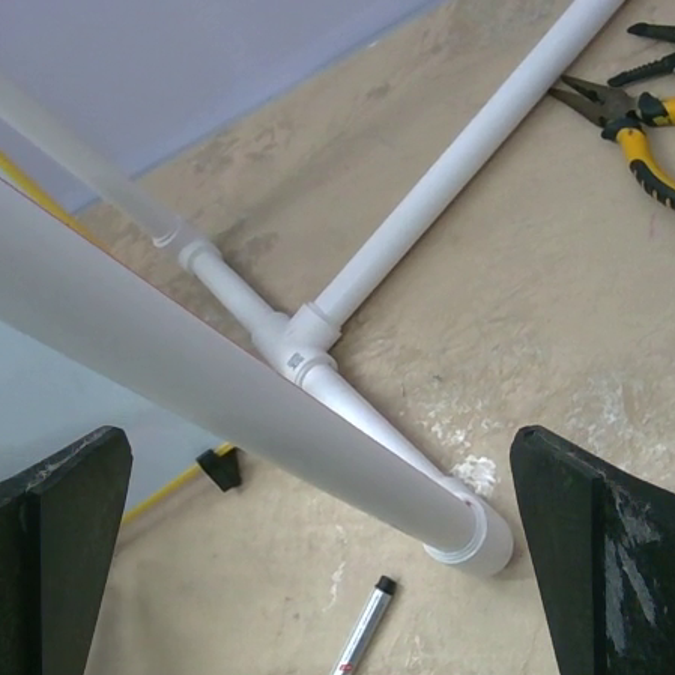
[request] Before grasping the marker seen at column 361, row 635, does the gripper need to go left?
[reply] no
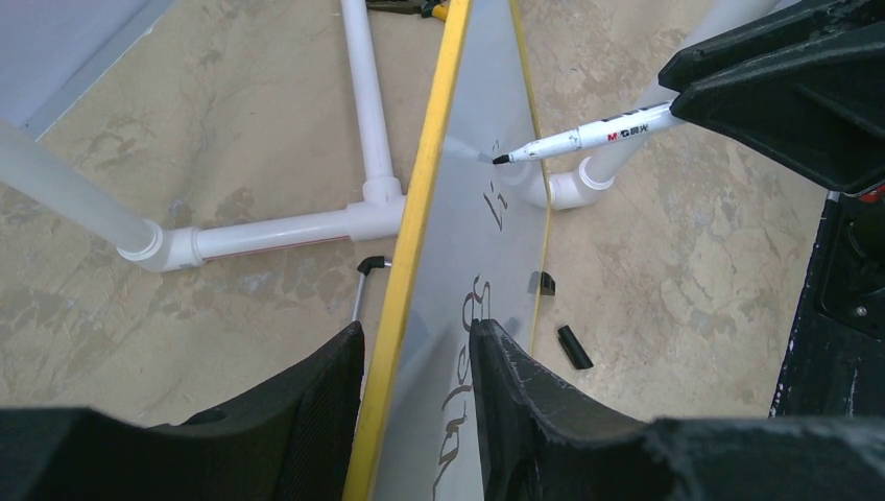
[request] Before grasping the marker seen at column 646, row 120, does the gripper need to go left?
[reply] no
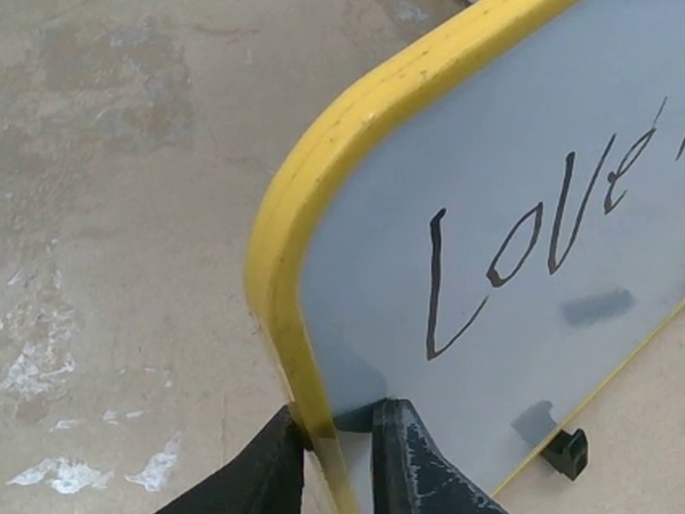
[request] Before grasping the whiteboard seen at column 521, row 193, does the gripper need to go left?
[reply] no
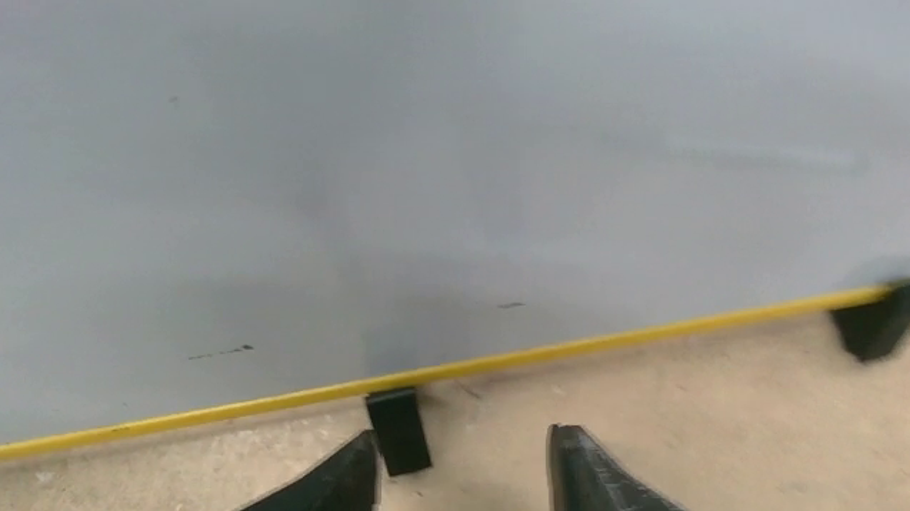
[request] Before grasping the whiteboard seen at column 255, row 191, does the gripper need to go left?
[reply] yes
